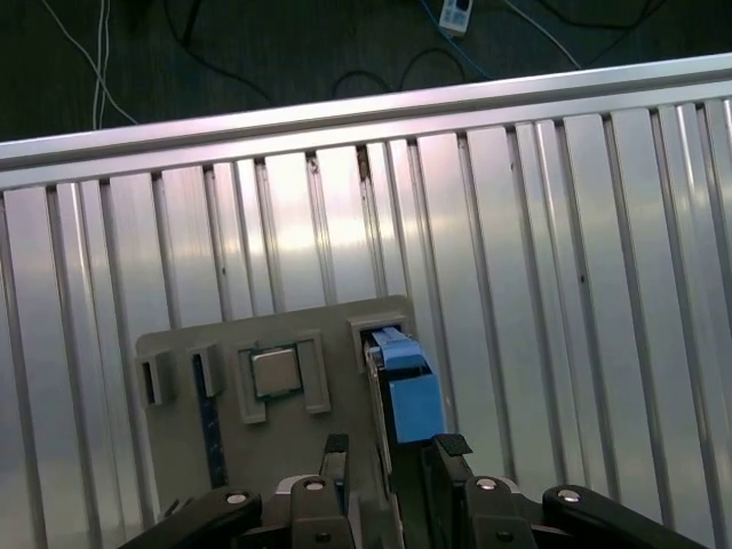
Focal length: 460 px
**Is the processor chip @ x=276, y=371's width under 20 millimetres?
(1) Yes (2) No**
2

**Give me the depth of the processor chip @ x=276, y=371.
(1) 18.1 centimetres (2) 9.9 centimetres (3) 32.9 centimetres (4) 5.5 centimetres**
3

